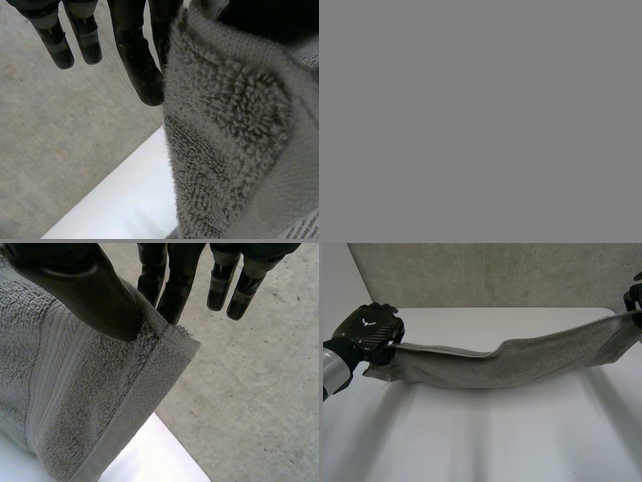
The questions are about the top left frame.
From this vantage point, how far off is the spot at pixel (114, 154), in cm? About 72.8 cm.
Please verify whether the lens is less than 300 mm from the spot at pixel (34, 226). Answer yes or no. no
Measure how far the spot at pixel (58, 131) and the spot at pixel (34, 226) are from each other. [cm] approx 28.7 cm
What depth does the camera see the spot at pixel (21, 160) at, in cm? 61.3 cm or so.
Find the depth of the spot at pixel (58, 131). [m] I'd estimate 0.650 m.
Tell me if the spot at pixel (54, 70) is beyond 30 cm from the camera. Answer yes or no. yes
